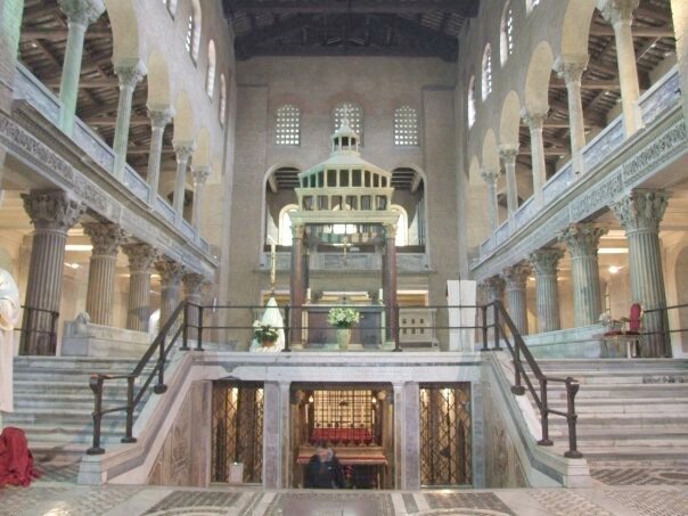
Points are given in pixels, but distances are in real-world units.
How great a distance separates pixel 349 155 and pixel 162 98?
692 centimetres

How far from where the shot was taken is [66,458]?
6512 millimetres

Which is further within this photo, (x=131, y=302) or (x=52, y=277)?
(x=131, y=302)

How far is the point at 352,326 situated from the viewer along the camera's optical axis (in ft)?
45.1

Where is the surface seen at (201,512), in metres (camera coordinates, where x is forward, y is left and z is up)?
(4.86, 1.16, -2.06)

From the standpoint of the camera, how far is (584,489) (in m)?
5.48

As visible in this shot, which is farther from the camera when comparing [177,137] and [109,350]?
[177,137]

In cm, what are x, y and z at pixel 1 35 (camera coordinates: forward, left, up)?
(1027, 586, 380)

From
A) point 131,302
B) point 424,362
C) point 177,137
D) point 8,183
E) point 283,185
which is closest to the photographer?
point 424,362

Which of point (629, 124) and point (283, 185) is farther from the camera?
point (283, 185)

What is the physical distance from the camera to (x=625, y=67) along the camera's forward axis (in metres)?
13.8

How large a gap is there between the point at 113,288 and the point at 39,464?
10.9 metres

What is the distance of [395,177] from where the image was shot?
31172 millimetres

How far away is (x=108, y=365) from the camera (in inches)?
378

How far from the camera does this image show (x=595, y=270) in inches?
633

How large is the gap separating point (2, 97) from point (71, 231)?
11.4 meters

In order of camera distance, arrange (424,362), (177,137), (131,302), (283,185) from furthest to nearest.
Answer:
1. (283,185)
2. (177,137)
3. (131,302)
4. (424,362)

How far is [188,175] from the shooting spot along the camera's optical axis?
29.2m

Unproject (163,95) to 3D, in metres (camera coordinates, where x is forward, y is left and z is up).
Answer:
(19.62, 5.90, 5.33)

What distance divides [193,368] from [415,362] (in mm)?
3851

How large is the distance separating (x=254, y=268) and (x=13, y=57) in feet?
58.2

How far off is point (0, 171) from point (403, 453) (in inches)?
334

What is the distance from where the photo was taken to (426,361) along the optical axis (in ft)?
35.1
